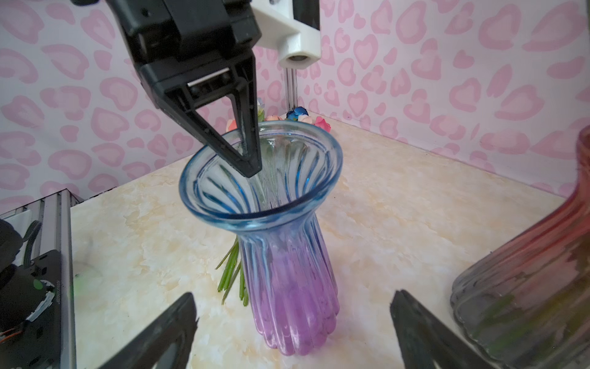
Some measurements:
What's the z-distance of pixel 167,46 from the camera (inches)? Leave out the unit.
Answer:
4.2
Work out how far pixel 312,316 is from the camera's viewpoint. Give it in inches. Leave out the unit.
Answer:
7.5
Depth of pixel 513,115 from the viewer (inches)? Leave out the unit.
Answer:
16.0
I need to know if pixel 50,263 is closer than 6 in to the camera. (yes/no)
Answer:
No
